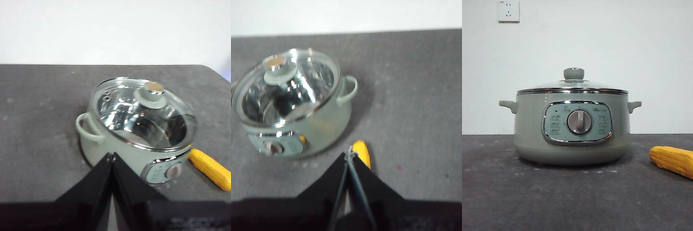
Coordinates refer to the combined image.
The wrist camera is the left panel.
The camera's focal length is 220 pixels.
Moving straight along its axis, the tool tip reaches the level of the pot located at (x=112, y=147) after 24.1 cm.
